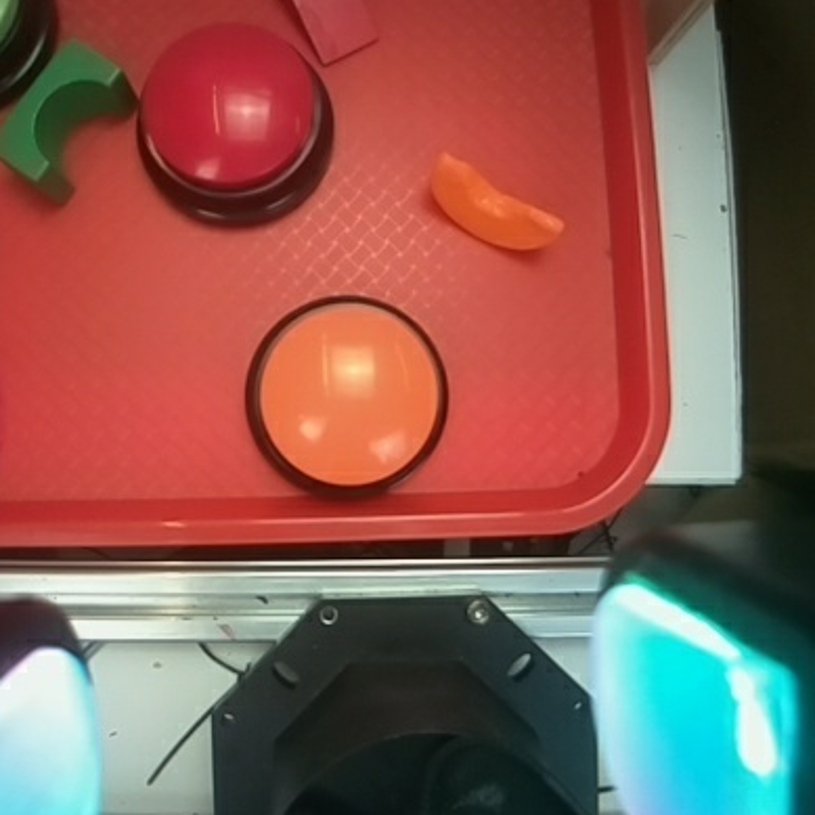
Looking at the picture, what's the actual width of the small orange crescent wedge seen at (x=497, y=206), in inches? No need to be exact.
1 in
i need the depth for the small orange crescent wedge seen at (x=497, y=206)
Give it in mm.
300 mm
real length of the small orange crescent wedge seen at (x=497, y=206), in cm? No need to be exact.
6 cm
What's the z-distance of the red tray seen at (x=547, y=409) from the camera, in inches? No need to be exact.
12 in
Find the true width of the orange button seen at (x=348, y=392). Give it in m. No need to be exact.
0.08 m
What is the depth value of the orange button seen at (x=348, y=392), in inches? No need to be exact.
11 in
